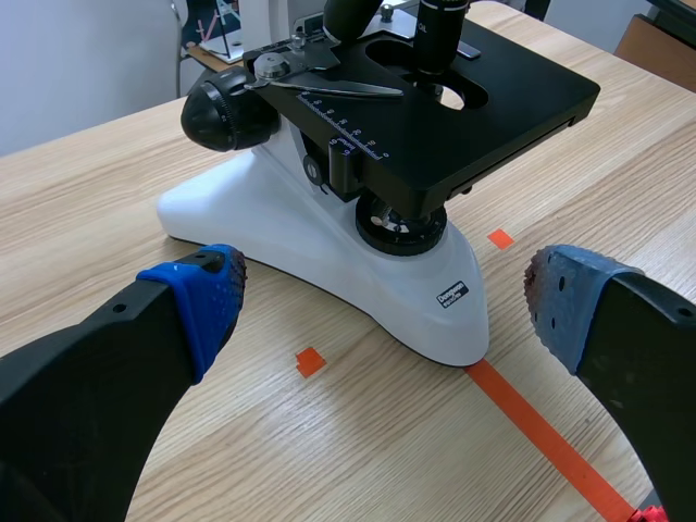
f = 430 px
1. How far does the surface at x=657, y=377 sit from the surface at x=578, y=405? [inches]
10.6 in
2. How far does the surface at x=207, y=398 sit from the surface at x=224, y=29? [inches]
47.7 in
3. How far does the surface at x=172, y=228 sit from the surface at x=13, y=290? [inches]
5.5 in
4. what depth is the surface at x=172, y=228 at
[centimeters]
37.9 cm
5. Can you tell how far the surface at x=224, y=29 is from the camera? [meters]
1.204 m
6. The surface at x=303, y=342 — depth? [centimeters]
33.8 cm
